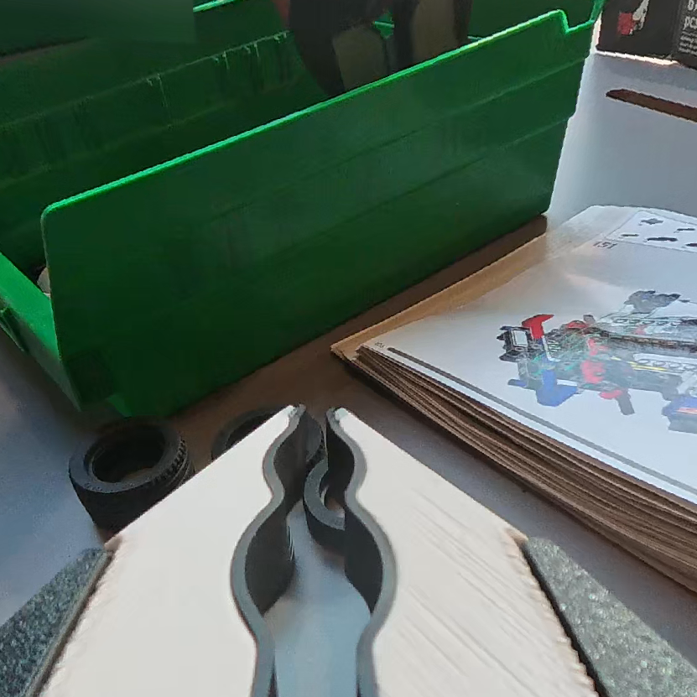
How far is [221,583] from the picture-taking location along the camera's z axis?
0.083 m

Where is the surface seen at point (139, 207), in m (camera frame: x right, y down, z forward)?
(-0.070, -0.043, 0.235)

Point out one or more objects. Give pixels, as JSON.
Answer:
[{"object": "black tyre", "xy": [132, 465]}]

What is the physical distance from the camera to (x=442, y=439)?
26.5cm

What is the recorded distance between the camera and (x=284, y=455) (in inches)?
4.60

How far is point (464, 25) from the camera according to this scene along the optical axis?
390 mm

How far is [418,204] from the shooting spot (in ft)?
1.081

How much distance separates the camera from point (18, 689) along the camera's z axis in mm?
66

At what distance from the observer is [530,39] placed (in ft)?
1.079

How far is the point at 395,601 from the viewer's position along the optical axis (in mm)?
82

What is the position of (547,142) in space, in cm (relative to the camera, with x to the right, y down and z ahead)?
(9.9, -9.8, 37.5)
